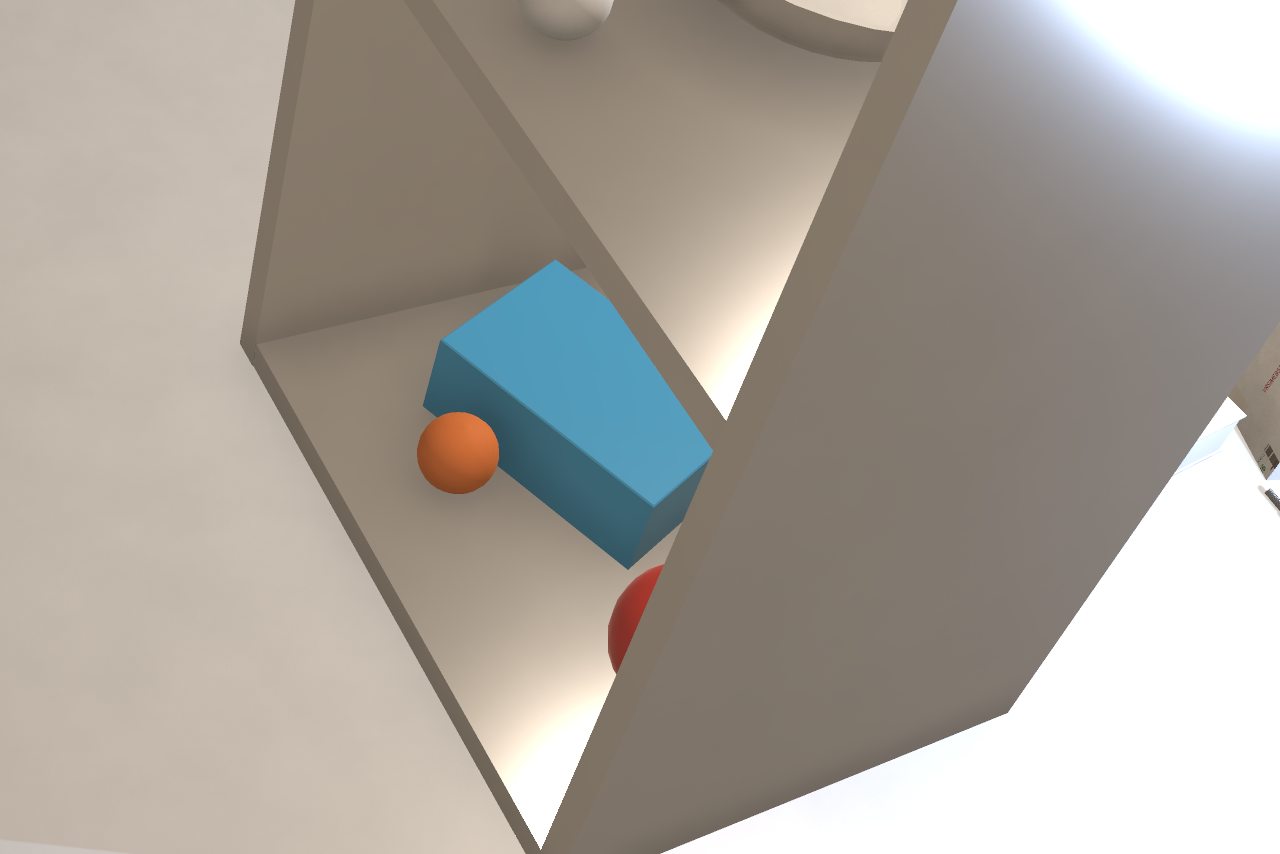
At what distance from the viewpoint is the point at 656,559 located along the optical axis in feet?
3.60

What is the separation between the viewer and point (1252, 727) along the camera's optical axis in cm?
115.0

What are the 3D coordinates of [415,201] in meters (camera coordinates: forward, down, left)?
(1.102, -0.120, 0.119)

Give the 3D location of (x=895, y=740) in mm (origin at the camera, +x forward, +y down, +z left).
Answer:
(1052, 159, -129)

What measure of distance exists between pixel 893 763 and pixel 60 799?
0.41 meters

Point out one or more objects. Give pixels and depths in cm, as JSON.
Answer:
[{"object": "ball", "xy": [458, 453], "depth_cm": 106.2}]

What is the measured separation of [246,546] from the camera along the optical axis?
105.8cm

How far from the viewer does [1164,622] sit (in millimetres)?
1185

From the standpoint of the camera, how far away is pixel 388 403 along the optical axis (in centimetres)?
112.2

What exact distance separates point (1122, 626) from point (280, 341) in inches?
19.55

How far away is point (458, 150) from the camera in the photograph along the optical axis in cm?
108.8

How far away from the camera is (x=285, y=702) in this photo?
1.00 meters

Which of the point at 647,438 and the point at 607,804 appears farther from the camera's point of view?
the point at 647,438

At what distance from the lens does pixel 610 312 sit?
113.2 cm

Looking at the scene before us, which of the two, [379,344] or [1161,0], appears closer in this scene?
[1161,0]

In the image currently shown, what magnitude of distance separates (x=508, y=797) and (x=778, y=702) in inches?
5.74

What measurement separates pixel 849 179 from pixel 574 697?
0.45m

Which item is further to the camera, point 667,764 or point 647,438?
point 647,438
